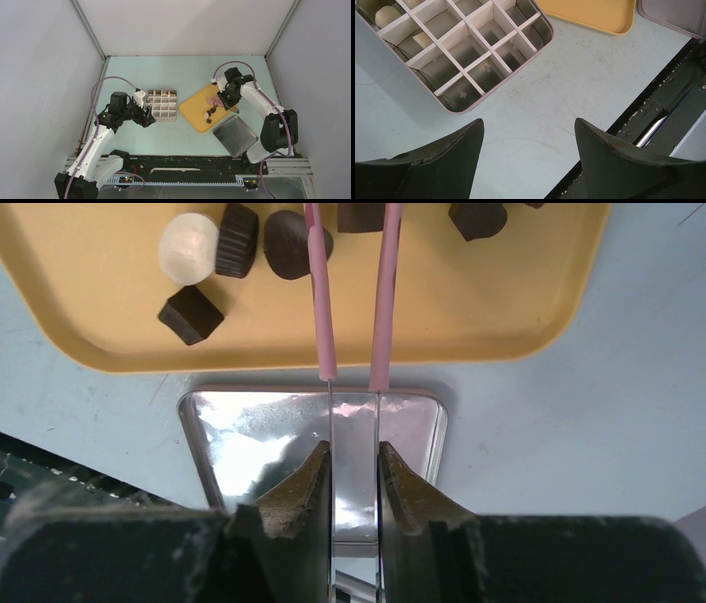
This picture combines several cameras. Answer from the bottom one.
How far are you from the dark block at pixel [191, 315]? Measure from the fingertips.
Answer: 11.7 centimeters
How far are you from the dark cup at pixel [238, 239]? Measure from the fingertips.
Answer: 11.4 centimeters
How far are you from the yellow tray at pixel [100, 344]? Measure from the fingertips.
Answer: 18.6 centimeters
